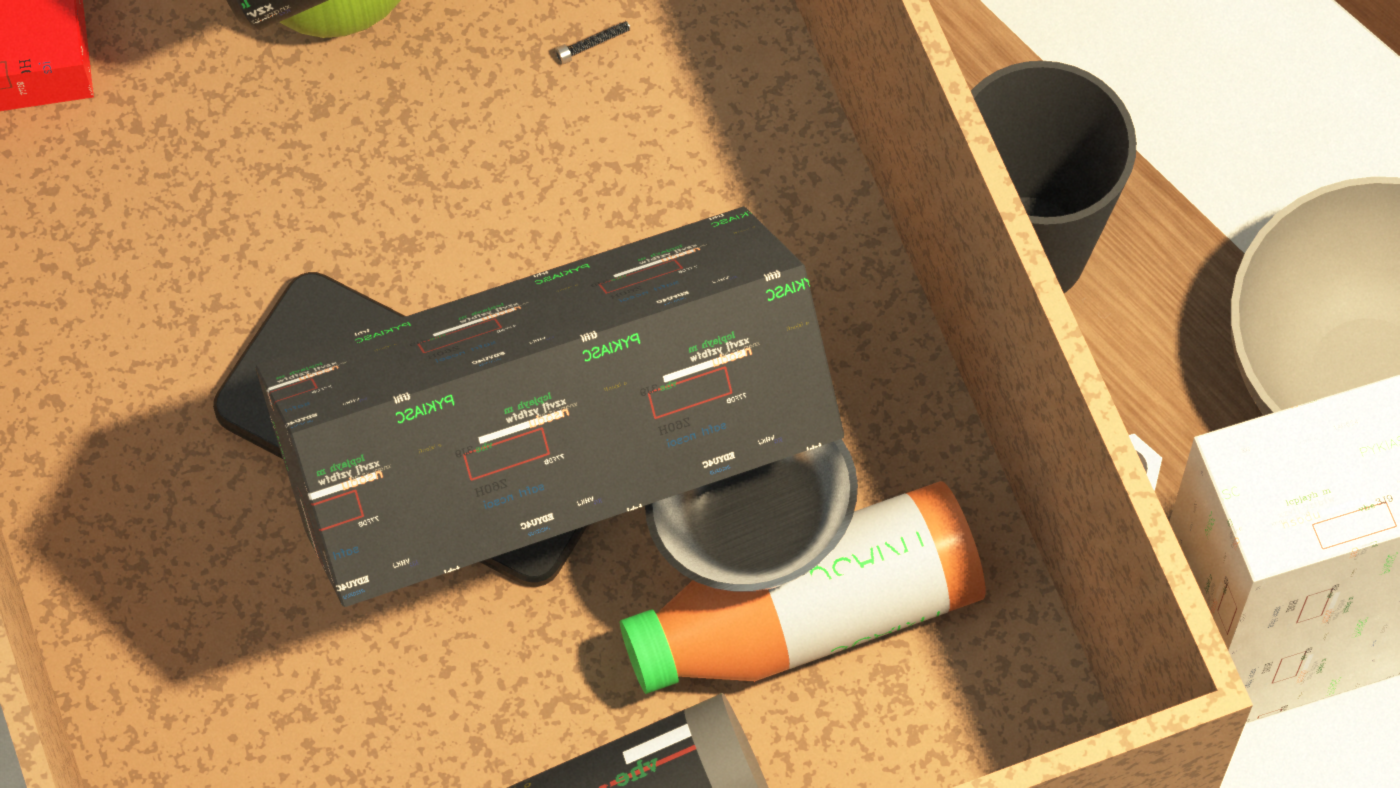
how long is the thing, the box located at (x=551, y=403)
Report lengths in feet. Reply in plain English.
In real life, the box located at (x=551, y=403) is about 0.7ft long.

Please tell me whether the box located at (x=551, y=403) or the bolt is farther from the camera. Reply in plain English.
Checking the box located at (x=551, y=403) against the bolt, the farther from the camera turns out to be the bolt.

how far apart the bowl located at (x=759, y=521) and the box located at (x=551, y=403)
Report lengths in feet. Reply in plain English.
The box located at (x=551, y=403) lies at a distance from the bowl located at (x=759, y=521) of about 0.4ft.

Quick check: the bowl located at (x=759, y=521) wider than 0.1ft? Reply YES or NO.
YES

